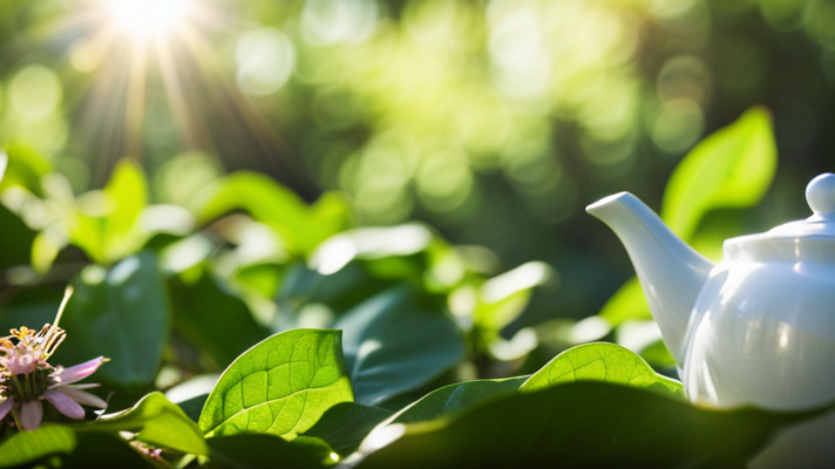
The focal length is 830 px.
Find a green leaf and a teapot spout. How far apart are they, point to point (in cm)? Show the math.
Green leaf: pixel (601, 369), depth ≈ 29.0 cm
Teapot spout: pixel (658, 264), depth ≈ 34.9 cm
Difference across the image ≈ 4.5 cm
Depth difference = 34.9 - 29.0 = 5.9 cm
Total distance = sqrt(difference across the image^2 + depth difference^2) = sqrt(4.5^2 + 5.9^2) = 7.4 cm
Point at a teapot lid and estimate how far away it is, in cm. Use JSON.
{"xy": [829, 219], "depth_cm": 32.0}
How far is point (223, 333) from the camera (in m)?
0.445
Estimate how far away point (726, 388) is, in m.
0.294
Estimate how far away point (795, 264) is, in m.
0.300
